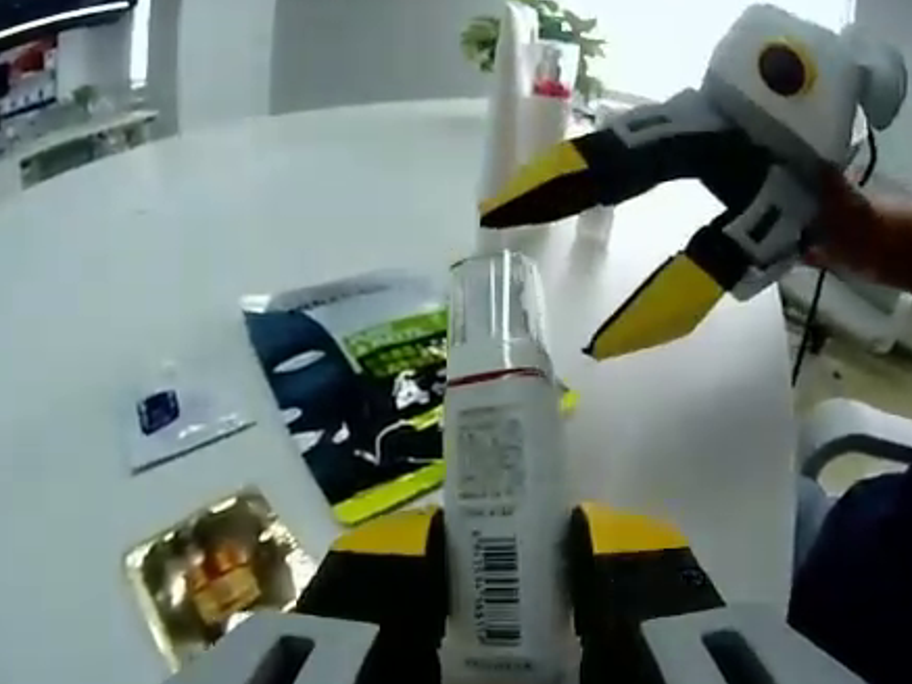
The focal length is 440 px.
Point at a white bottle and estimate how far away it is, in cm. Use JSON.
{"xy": [506, 489], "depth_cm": 9.5}
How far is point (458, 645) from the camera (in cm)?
7.9
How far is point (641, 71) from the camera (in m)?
1.996
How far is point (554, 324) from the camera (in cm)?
25.5
